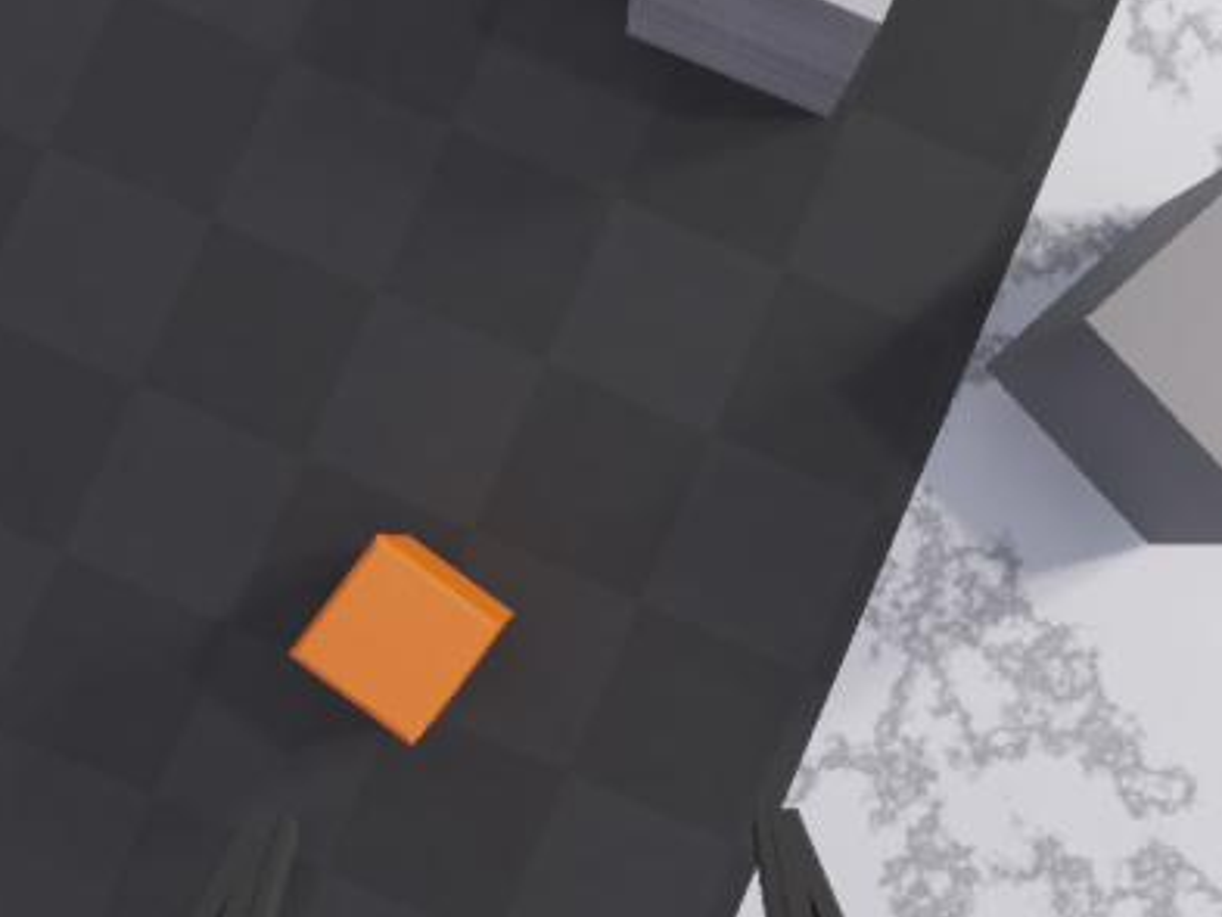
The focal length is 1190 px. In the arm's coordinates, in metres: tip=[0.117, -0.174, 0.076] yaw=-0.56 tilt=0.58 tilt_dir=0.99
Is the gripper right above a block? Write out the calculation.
Block: at (399, 635)
Where the gripper would land: (549, 709)
Gap right in the image ≈ -0.027 m
Gap up in the image ≈ 0.020 m
Image right, in the arm's axes = (cos(yaw), sin(yaw)) = (cos(-0.56), sin(-0.56)) = (0.847, -0.531)
Image up, in the arm's axes = (-sin(yaw), cos(yaw)) = (0.531, 0.847)
Move = gap right × image right + gap up × image up = -0.027 × (0.847, -0.531) + 0.020 × (0.531, 0.847) = (-0.012, 0.031) m
New position = tip + move = (0.117, -0.174) + (-0.012, 0.031) = (0.105, -0.143) m
Distance to move = √((-0.012)² + 0.031²) = 0.033 m
Lined up (within 0.02 m)? 0.033 ≥ 0.02, so no
